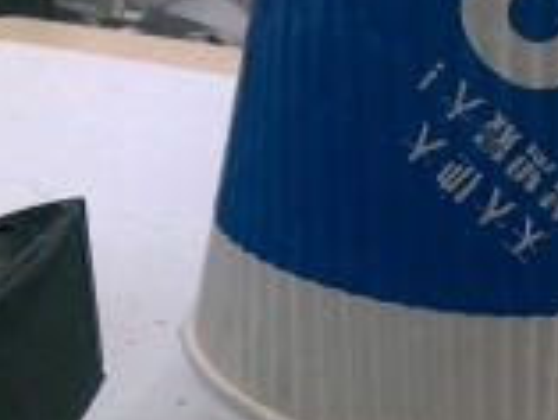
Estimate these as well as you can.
lens-to-spot at <19, 5> distance (centimetres): 135.9
Euclidean the spot at <502, 193>–the spot at <527, 229> (centimetres): 0.6
camera-to-spot at <300, 265> distance (centimetres): 10.4
closer one (the spot at <143, 193>, the spot at <527, 229>): spot at <527, 229>
the spot at <502, 193> distance from lens (centimetres): 9.5
depth at the spot at <453, 279> (centimetres): 9.7
the spot at <442, 201> z-depth (centimetres): 9.6
